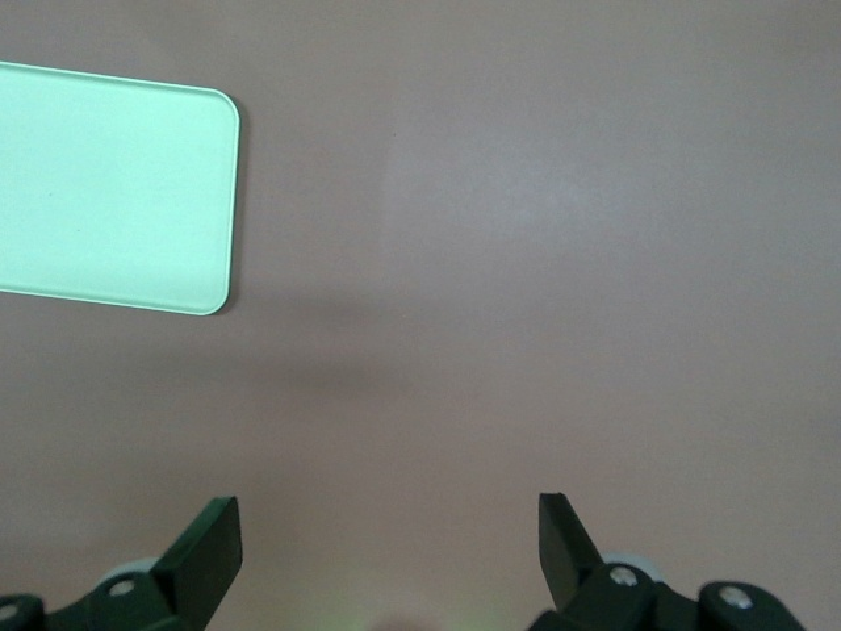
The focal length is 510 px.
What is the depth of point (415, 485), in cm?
66.0
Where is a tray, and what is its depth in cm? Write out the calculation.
Pixel: (118, 167)
Endpoints: (99, 301), (126, 79)
Apparent size = √((126 - 99)² + (301 - 79)²) = 224 px
Real size ≈ 26.5 cm
Depth = focal length · real size / apparent size = 510 · 26.5 / 224 = 60.3 cm
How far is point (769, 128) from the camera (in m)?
0.58
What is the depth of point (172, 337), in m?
0.63
